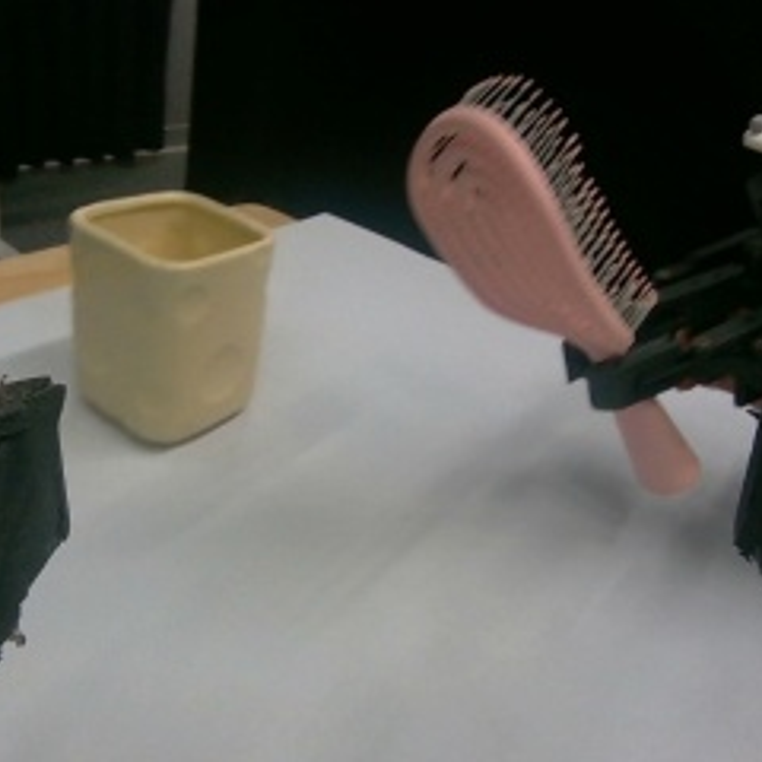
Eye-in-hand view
**Question:** If the pink hairbrush were slid straight toward the cup, would it move left or right across the image?
**Answer:** left

**Question:** If the robot collected items in top-down order as shown in the photo, which of the handle or the pink hairbrush would be collected earlier?
**Answer:** the pink hairbrush

**Question:** In a frame centered on the cup with image x pointing right, is the x coordinate of the handle positive or negative?
**Answer:** positive

**Question:** If the items were numbered upward starting from the bottom of the picture, which of the cup or the pink hairbrush gets the larger number?
**Answer:** the pink hairbrush

**Question:** An arrow drawn on the photo from the pink hairbrush to the handle points which way horizontally, right or left?
**Answer:** right

